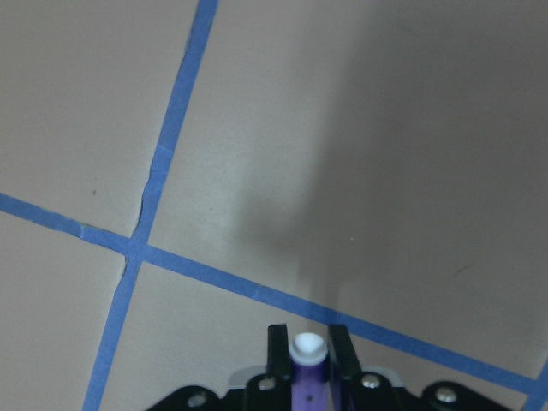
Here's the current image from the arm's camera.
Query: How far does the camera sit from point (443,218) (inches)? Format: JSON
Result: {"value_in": 8.3}
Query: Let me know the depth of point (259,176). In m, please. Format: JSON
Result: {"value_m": 0.211}
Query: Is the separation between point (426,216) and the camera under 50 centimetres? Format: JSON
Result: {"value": true}
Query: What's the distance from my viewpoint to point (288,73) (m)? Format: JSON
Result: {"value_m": 0.201}
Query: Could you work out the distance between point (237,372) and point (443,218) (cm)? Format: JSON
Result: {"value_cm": 14.5}
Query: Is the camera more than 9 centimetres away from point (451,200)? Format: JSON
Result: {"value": true}
